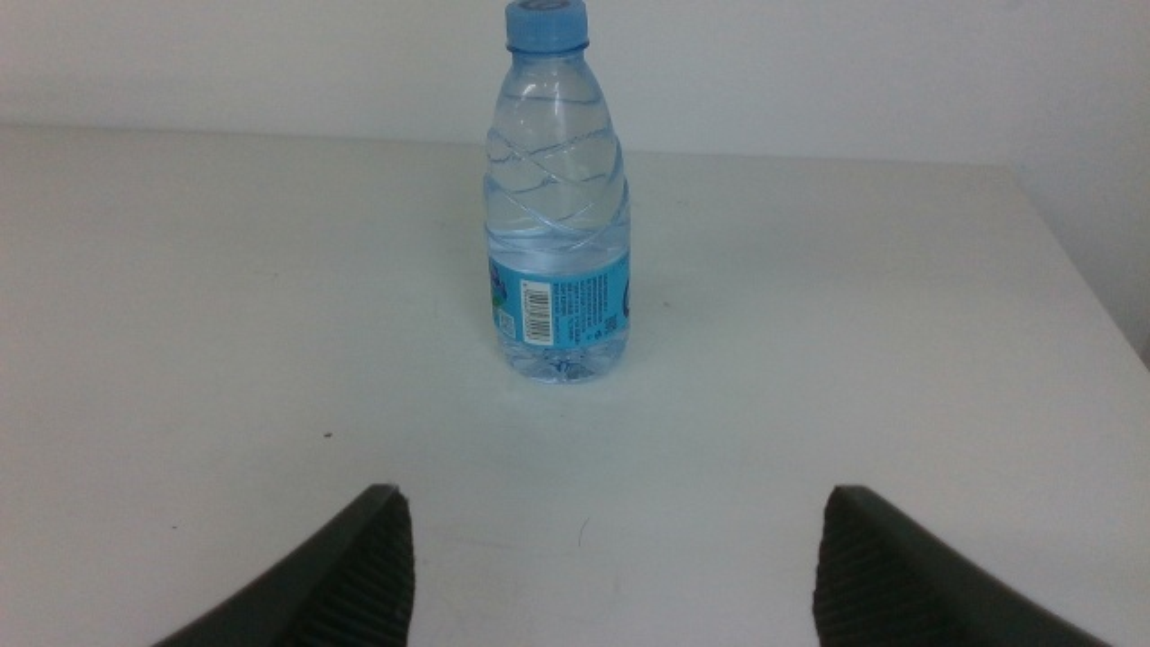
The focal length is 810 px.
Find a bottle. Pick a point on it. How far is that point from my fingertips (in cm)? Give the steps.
Where the fingertips would meet: at (619, 539), depth ≈ 11.9 cm
Bottle: at (552, 180), depth ≈ 33.2 cm
Forward = object depth − fingertip depth = 33.2 − 11.9 = 21.3 cm
Right of the fingertips ≈ -1.5 cm
Down from the fingertips ≈ -9.0 cm
Distance = √(forward² + right² + down²) = √(21.3² + (-1.5)² + (-9.0)²) = 23.2 cm
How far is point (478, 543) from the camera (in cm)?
31.4
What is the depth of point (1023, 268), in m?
0.486
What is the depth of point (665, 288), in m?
0.472
